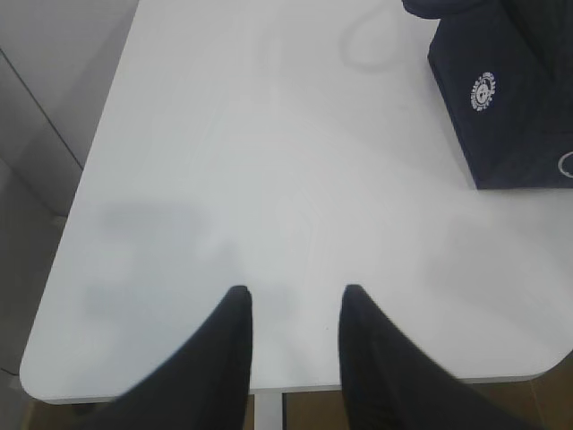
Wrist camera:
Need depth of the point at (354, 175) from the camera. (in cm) 44.9 centimetres
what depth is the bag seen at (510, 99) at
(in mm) 367 millimetres
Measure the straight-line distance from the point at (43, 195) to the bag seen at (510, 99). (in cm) 125.6 centimetres
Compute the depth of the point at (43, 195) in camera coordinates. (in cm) 126.4 centimetres
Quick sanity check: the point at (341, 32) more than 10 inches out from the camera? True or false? true
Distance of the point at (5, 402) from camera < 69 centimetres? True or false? false
